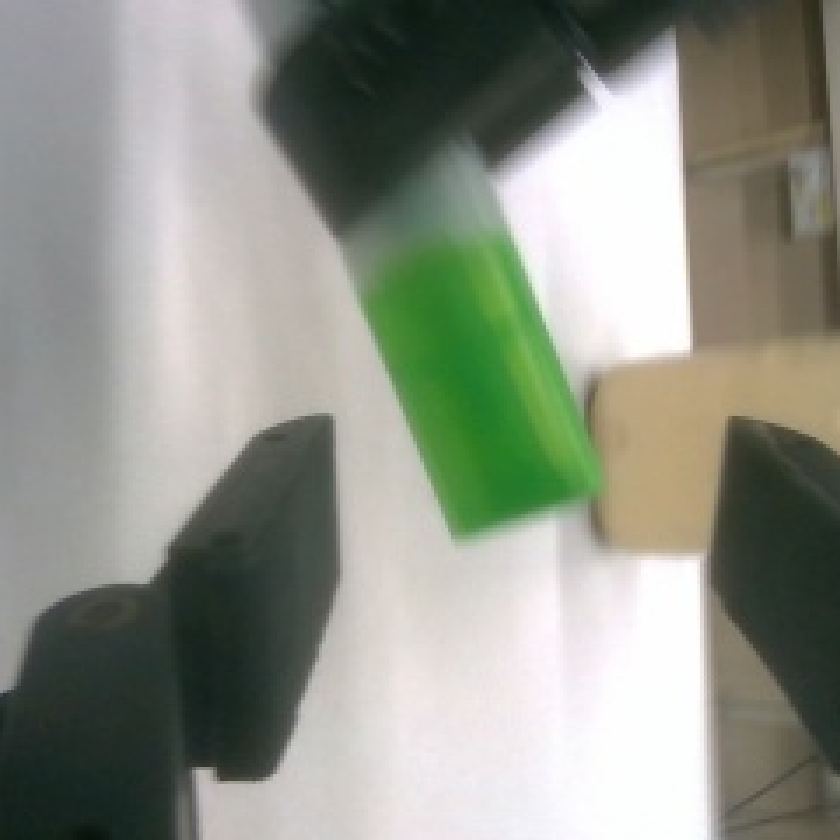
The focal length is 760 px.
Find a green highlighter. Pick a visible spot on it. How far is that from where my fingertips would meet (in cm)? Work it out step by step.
Where the fingertips would meet: pixel (517, 478), depth ≈ 11.2 cm
Green highlighter: pixel (449, 306), depth ≈ 10.3 cm
Forward = object depth − fingertip depth = 10.3 − 11.2 = -0.9 cm
Right of the fingertips ≈ -1.0 cm
Down from the fingertips ≈ -2.4 cm
Total distance = √(forward² + right² + down²) = √((-0.9)² + (-1.0)² + (-2.4)²) = 2.8 cm
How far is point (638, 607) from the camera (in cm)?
38.0
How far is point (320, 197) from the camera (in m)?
0.103
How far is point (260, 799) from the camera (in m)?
0.160
